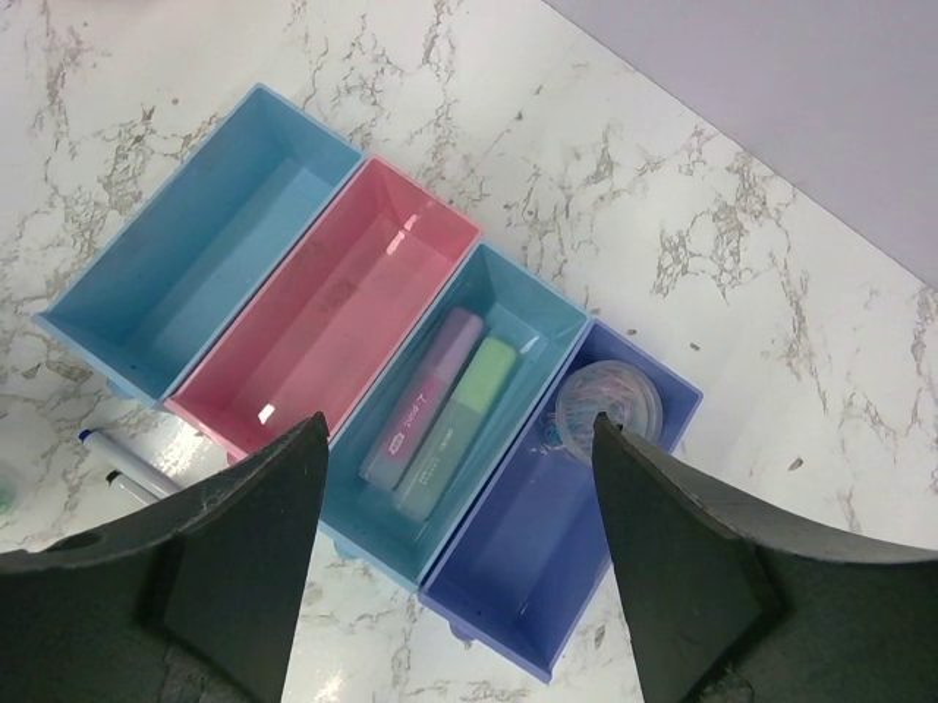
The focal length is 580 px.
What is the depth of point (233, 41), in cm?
38.7
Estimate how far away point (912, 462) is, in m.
0.394
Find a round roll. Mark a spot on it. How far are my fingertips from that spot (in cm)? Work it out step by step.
Where the fingertips would meet: at (458, 433), depth ≈ 14.9 cm
Round roll: at (607, 403), depth ≈ 32.1 cm
Forward = object depth - fingertip depth = 32.1 - 14.9 = 17.2 cm
Right of the fingertips ≈ 8.1 cm
Down from the fingertips ≈ 0.8 cm
Total distance = √(forward² + right² + down²) = √(17.2² + 8.1² + 0.8²) = 19.0 cm
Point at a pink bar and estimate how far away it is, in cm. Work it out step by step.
Position in the image: (425, 388)
Edges: (375, 483), (471, 312)
Apparent span = √((471 - 375)² + (483 - 312)²) = 196 px
Real span ≈ 11.6 cm
Distance from the camera = focal length · real span / apparent span = 580 · 11.6 / 196 = 34.3 cm
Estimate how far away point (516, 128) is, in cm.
40.2
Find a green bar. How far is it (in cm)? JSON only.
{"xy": [471, 403], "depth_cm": 34.3}
